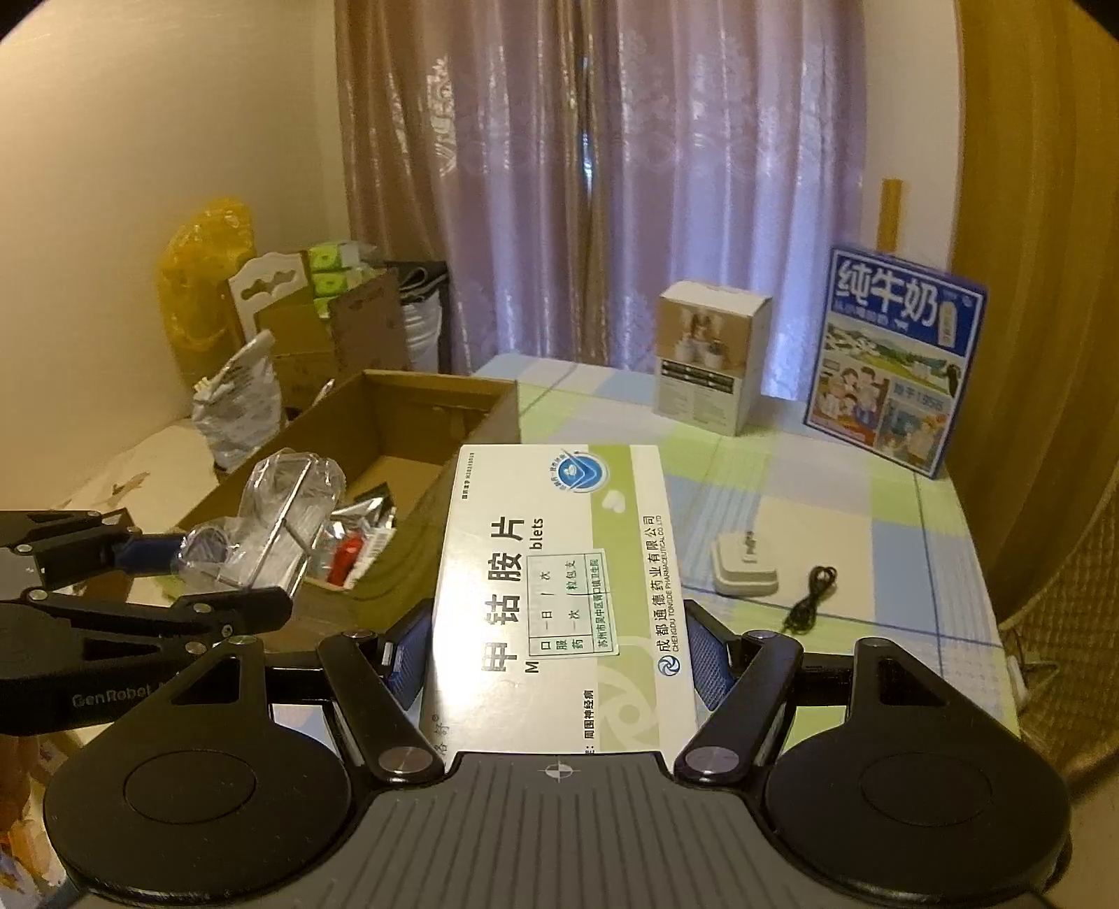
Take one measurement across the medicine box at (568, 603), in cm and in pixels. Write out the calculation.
Real size ≈ 6.3 cm
Endpoints: (436, 601), (682, 606)
Apparent size = √((682 - 436)² + (606 - 601)²) = 246 px
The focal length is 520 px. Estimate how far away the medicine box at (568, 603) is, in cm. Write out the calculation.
Distance from the camera = focal length · real size / apparent size = 520 · 6.3 / 246 = 13.3 cm
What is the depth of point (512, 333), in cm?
181.8
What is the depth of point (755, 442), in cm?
69.8
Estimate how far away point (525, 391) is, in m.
0.840
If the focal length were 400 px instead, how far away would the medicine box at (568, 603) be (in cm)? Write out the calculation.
Distance from the camera = focal length · real size / apparent size = 400 · 6.3 / 246 = 10.2 cm
